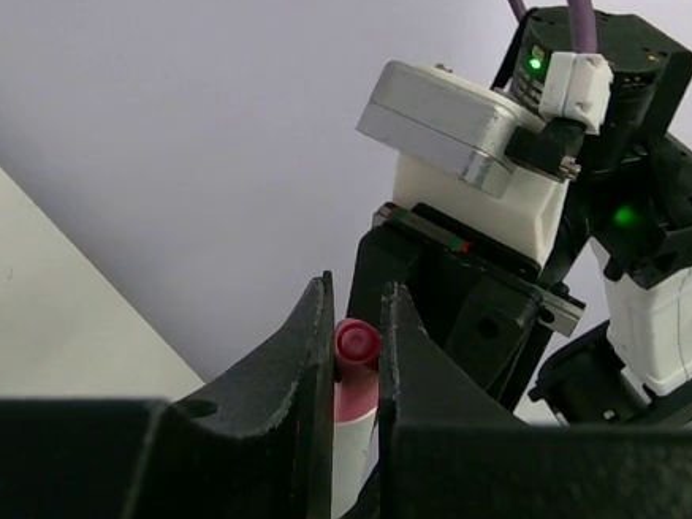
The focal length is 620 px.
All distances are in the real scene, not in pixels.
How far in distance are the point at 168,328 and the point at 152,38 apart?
362 millimetres

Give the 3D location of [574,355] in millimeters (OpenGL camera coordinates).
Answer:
(187, -79, -501)

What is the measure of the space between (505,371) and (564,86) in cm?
10.2

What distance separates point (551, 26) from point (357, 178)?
540 mm

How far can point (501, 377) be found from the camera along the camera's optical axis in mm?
219

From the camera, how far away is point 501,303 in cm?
19.4

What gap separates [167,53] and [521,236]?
25.21 inches

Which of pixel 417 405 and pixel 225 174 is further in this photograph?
pixel 225 174

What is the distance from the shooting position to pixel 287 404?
0.257 feet

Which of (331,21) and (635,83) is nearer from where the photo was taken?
(635,83)

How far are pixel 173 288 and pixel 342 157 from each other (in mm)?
276

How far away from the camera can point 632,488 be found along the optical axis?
0.03m

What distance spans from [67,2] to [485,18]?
1.599 feet

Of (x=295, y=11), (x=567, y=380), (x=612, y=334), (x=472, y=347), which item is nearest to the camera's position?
(x=472, y=347)

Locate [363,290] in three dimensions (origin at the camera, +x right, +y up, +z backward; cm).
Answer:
(0.7, -1.1, -22.3)

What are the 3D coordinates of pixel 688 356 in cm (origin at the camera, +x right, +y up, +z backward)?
(24.7, -7.1, -43.3)

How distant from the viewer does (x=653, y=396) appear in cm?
46.7

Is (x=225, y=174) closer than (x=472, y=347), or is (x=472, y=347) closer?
(x=472, y=347)

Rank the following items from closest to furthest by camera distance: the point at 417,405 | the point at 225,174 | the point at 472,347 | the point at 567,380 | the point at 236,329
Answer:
the point at 417,405, the point at 472,347, the point at 567,380, the point at 225,174, the point at 236,329

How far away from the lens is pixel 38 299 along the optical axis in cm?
64.5

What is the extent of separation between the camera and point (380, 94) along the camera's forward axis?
17.2 cm

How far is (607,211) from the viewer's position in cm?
29.3

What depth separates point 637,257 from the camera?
285 mm
